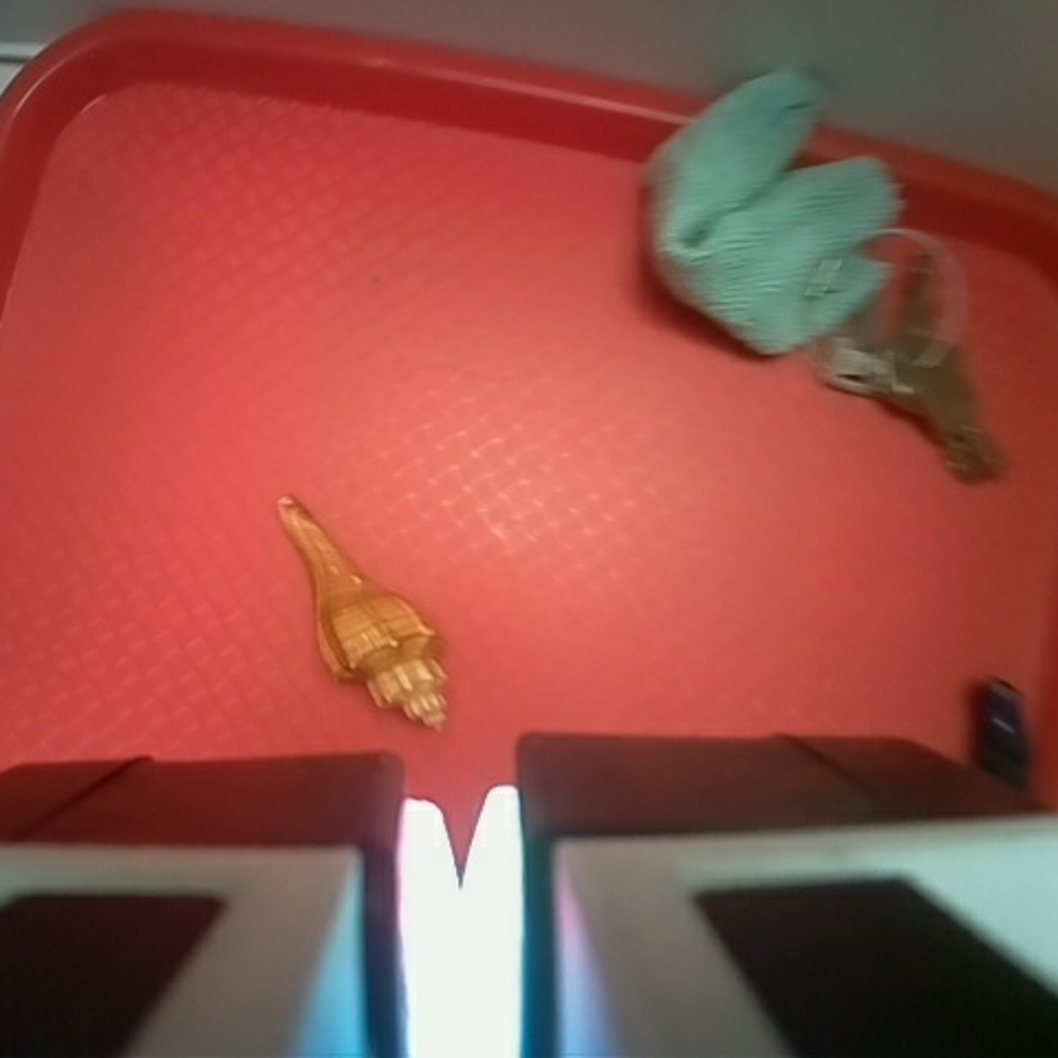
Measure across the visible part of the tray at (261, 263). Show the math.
True size ≈ 24.5 cm
Opposite edges: (481, 797), (517, 64)
Size in the image = sqrt((517 - 481)^2 + (797 - 64)^2) = 734 px
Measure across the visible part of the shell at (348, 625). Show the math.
True size ≈ 2.7 cm
Opposite edges: (322, 655), (383, 589)
Size in the image = sqrt((383 - 322)^2 + (655 - 589)^2) = 90 px
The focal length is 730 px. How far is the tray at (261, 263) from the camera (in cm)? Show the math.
Depth = focal length * true size / size in the image = 730 * 24.5 / 734 = 24.4 cm
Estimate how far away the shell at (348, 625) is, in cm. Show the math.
Depth = focal length * true size / size in the image = 730 * 2.7 / 90 = 21.9 cm
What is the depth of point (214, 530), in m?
0.24
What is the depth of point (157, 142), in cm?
25.3
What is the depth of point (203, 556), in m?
0.24
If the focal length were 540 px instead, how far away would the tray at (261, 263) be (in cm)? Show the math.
Depth = focal length * true size / size in the image = 540 * 24.5 / 734 = 18.0 cm
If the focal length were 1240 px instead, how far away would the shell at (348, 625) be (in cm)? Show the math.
Depth = focal length * true size / size in the image = 1240 * 2.7 / 90 = 37.2 cm
